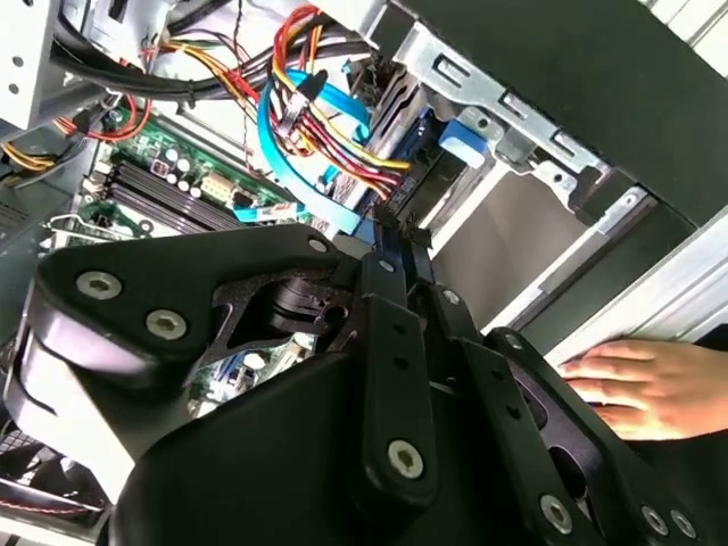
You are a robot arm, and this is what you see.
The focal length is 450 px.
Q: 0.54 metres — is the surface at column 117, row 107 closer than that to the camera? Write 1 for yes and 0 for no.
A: 1
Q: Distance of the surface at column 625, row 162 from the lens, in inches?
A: 5.7 inches.
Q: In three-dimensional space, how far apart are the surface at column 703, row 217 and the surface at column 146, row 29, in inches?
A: 10.4 inches.
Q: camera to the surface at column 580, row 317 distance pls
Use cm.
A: 18.1 centimetres.
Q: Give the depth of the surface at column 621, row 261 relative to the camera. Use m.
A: 0.165 metres.
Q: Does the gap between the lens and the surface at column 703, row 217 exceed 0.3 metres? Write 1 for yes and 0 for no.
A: 0
